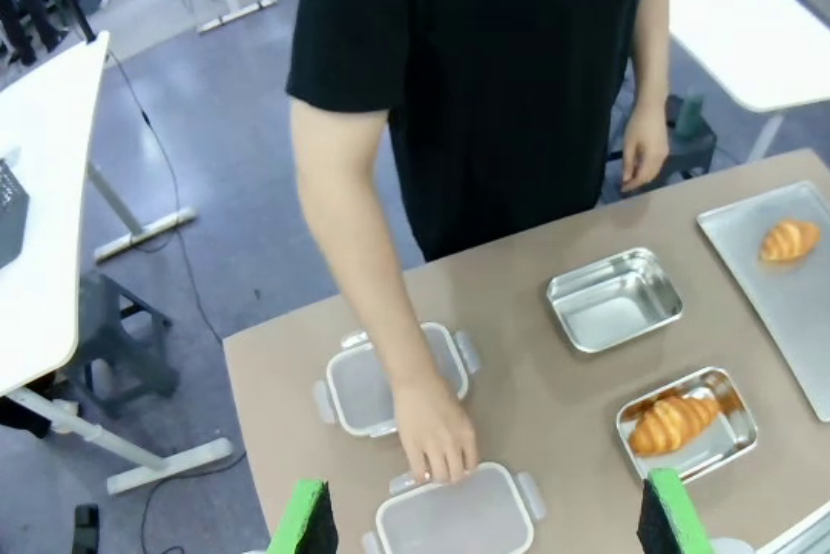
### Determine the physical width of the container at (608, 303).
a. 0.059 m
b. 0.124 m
b. 0.124 m

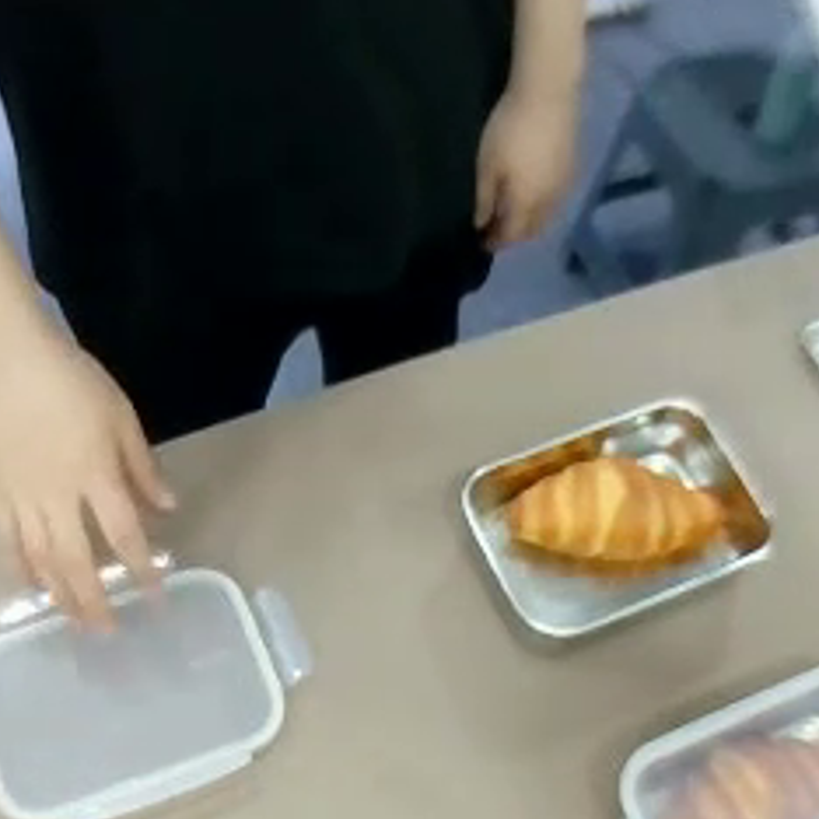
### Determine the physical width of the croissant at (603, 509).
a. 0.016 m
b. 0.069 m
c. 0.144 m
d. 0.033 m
b. 0.069 m

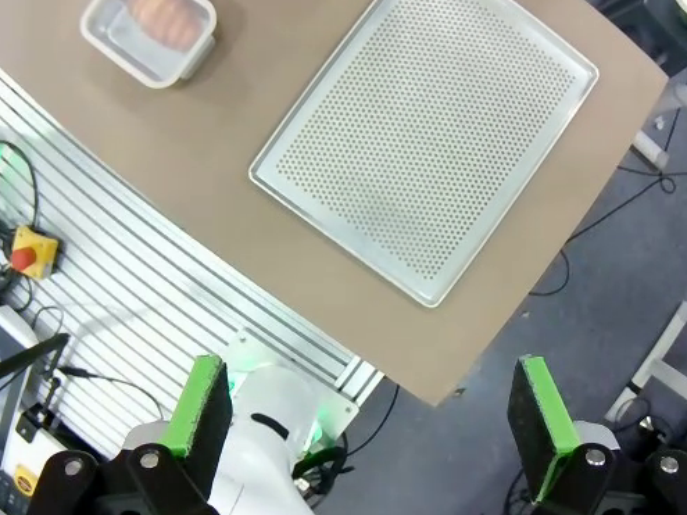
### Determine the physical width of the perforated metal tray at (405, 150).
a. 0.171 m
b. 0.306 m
b. 0.306 m

